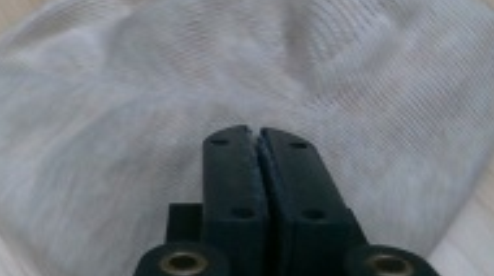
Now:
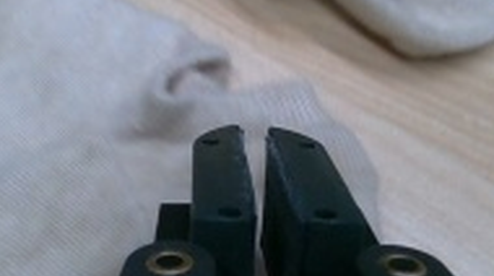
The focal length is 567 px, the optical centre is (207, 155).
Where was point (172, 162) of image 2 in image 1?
out of view
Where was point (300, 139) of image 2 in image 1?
on the gripper
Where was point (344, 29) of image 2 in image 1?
out of view
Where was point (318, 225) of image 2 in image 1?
on the gripper
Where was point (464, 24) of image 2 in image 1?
out of view
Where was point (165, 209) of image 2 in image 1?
on the gripper
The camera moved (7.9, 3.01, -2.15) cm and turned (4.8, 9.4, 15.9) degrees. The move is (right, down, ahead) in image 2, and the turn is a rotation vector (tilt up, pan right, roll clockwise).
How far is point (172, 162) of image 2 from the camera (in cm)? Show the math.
Match in image 1: out of view, so can't triangulate
Estimated depth ~ 11.4 cm
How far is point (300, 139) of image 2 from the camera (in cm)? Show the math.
Match in image 1: it moves with the camera, so can't triangulate
Estimated depth ~ 10.0 cm
